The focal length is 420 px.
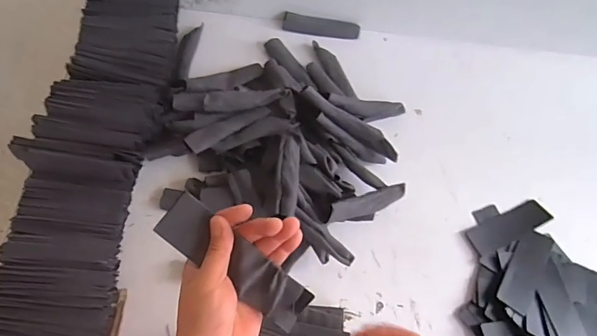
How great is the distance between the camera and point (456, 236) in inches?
28.30

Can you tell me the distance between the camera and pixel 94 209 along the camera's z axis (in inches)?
24.06

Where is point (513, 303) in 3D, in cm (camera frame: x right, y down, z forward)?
(31.9, 20.2, 65.8)

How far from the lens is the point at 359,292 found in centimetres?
65.6

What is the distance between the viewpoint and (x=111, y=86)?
0.648 meters

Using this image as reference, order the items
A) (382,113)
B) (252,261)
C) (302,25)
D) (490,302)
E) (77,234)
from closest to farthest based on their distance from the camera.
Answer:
(252,261), (77,234), (490,302), (382,113), (302,25)

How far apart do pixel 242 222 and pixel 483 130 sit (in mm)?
596

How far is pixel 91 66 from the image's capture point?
63.9 cm

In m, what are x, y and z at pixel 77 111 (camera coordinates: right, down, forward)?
(-0.348, -0.089, 0.635)

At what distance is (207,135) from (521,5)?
688mm

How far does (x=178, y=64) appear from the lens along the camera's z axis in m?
0.769

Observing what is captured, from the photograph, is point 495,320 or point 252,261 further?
point 495,320

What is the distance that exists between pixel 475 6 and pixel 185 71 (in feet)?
2.059

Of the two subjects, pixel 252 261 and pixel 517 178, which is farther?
pixel 517 178

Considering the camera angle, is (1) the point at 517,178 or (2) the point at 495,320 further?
(1) the point at 517,178

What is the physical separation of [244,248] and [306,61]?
52.2 cm

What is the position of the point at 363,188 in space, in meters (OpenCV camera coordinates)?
(0.103, 0.033, 0.691)

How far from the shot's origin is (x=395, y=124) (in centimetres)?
79.9

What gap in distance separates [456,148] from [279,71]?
353mm

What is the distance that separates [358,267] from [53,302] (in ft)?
1.466

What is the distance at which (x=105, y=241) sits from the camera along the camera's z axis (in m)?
0.600

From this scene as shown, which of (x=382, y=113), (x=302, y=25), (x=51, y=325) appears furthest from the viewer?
(x=302, y=25)

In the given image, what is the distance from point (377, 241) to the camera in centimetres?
69.1
